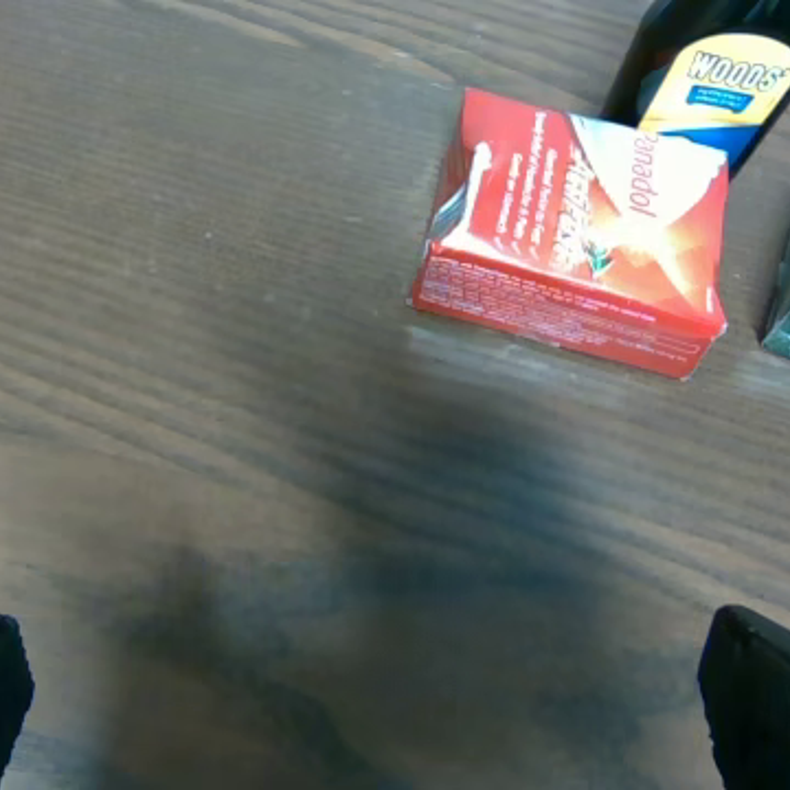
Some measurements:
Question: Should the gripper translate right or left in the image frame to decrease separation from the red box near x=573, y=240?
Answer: Right.

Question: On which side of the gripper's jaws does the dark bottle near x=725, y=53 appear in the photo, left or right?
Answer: Right.

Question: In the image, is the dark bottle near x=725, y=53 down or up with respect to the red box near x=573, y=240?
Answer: Up.

